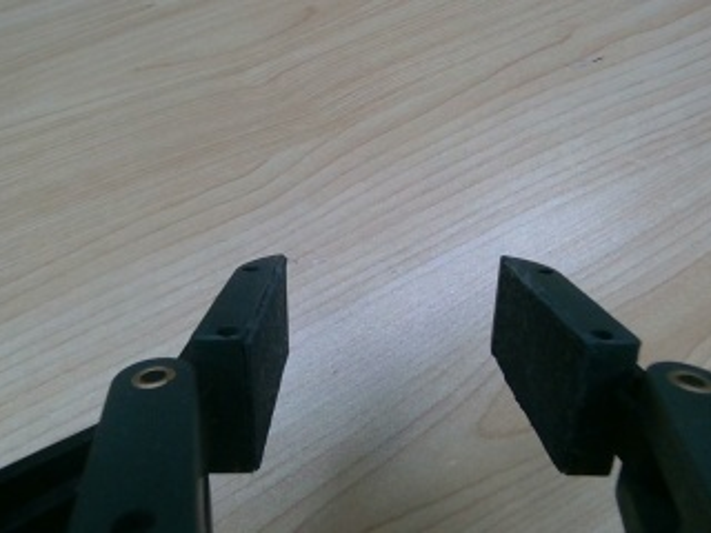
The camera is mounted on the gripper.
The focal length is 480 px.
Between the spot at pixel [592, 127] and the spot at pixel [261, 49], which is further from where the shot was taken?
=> The spot at pixel [261, 49]
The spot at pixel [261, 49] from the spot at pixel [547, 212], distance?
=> 15.8 cm
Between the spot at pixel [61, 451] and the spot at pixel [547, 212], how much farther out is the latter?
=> 11.0 cm
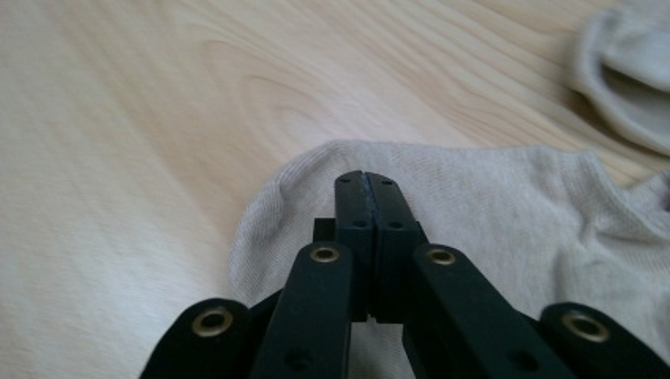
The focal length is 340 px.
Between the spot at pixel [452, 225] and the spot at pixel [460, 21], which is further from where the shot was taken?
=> The spot at pixel [460, 21]
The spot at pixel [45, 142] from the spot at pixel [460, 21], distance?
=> 18.1 cm
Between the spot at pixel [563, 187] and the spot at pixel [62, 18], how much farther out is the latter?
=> 3.6 cm
